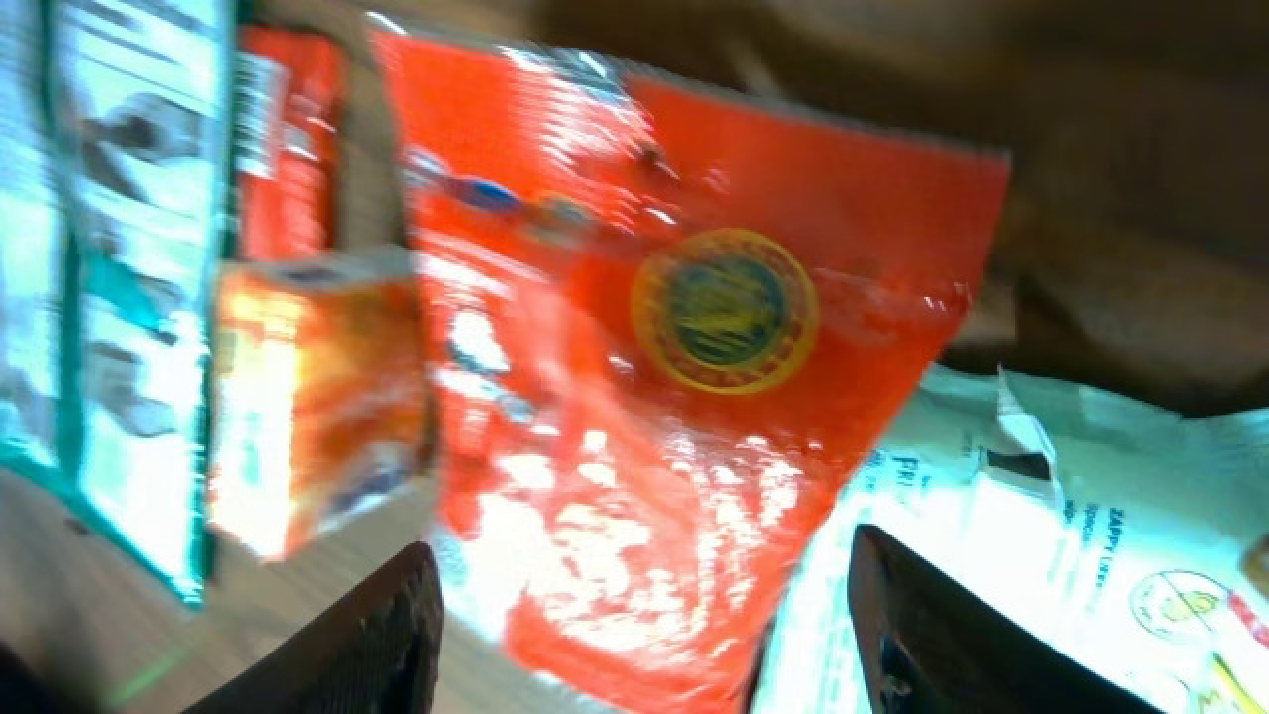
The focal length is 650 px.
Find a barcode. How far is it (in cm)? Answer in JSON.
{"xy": [258, 76], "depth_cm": 18.3}
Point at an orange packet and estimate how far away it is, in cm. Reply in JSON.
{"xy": [320, 443], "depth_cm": 15.5}
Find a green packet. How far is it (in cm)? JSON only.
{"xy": [104, 425], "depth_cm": 25.5}
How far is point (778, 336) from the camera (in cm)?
10.5
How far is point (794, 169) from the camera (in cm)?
10.6
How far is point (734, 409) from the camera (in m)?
0.109
